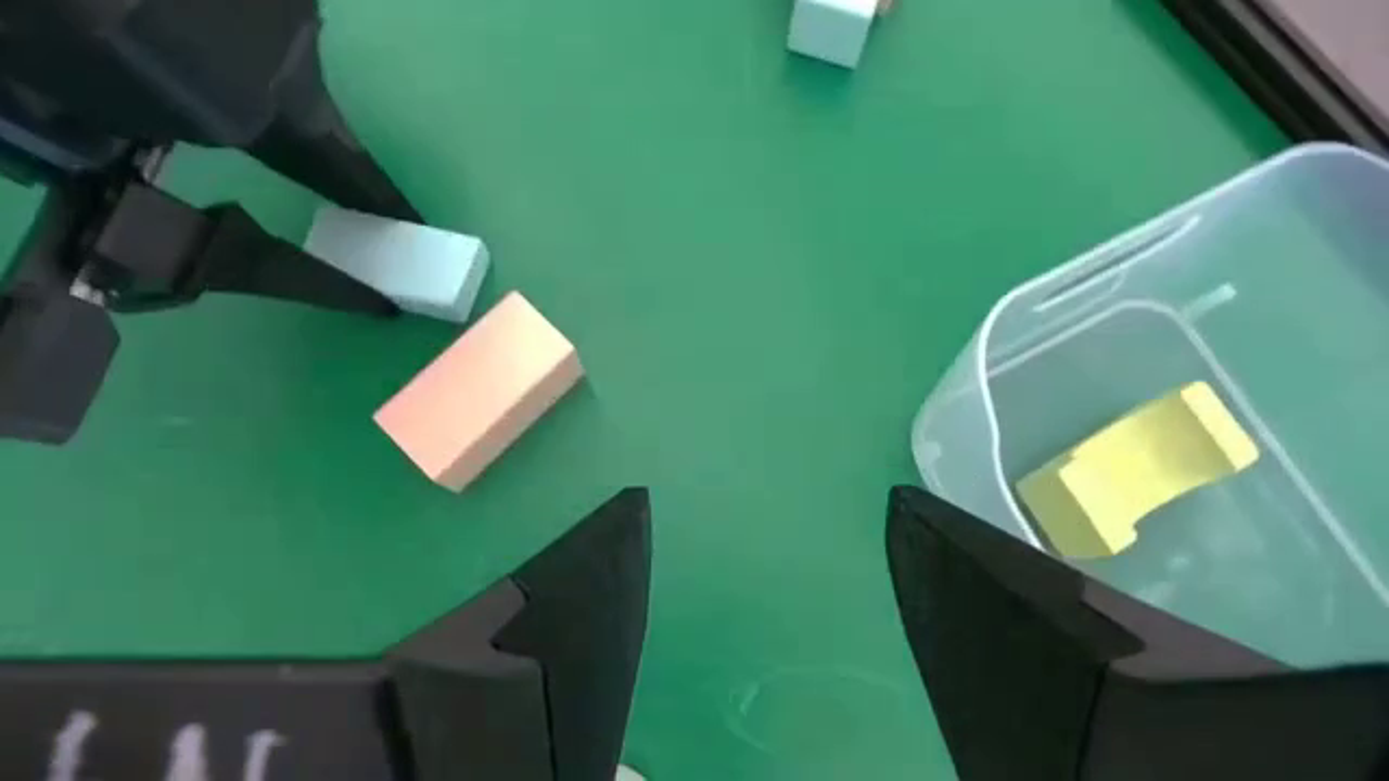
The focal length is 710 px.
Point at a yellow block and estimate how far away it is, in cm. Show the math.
Position in the image: (1175, 445)
Endpoints: (1111, 426), (1160, 505)
Size in the image = √((1160 − 1111)² + (505 − 426)²) = 93 px
Real size ≈ 2.9 cm
Distance from the camera = focal length × real size / size in the image = 710 × 2.9 / 93 = 22.1 cm
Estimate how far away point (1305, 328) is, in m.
0.225
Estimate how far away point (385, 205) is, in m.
0.246
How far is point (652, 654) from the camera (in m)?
0.222
